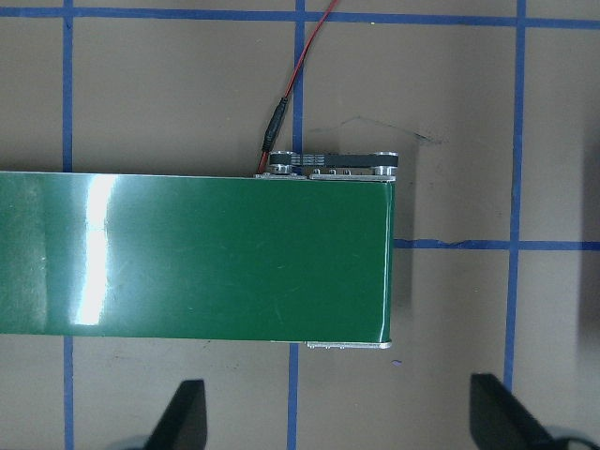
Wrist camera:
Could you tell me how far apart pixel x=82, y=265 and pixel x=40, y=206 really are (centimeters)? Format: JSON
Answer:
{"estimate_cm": 6.6}
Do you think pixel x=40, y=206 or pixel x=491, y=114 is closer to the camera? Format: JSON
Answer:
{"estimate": "pixel x=40, y=206"}
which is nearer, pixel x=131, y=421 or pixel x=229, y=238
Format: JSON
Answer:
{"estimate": "pixel x=229, y=238"}
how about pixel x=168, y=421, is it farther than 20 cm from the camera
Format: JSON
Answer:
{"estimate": false}
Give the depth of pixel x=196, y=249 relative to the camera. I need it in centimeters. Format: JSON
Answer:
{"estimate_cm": 40.3}
